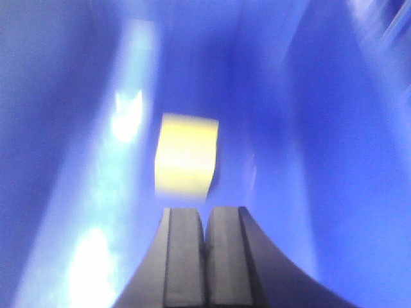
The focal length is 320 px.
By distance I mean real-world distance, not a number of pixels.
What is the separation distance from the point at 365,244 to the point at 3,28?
13.82 inches

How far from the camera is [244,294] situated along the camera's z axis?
0.232 feet

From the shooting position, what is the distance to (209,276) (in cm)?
7.6

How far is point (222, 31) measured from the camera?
468mm

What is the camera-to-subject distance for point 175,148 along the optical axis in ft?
1.054

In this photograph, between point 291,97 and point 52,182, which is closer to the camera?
point 52,182

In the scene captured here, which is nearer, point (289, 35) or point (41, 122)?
point (41, 122)

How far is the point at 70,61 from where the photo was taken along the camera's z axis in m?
0.411

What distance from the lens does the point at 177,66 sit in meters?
0.473

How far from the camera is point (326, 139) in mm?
344

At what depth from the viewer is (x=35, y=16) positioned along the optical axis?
32.2cm

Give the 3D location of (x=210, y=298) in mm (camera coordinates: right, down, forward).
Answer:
(1, 34, 70)

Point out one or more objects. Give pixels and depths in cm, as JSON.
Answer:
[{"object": "blue bin", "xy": [58, 160], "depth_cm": 35.5}, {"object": "yellow foam block", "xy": [185, 154], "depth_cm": 31.9}]

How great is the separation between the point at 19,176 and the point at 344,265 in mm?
303

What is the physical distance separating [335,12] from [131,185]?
292mm

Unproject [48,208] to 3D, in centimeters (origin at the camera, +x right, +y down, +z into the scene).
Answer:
(-15.8, 6.6, 32.4)

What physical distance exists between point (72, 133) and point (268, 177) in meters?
0.239

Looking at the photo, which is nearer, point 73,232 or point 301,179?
point 73,232
